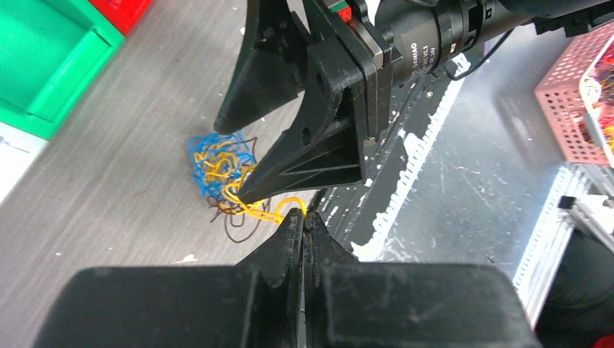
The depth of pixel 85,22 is 28.5 centimeters.
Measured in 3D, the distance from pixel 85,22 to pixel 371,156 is 36.8 centimeters.
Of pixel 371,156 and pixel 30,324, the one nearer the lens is pixel 30,324.
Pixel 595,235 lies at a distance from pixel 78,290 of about 94.6 centimeters.
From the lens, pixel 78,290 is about 3.3 centimeters away.
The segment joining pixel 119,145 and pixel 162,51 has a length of 11.3 centimeters.
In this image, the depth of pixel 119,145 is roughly 33.3 centimeters.
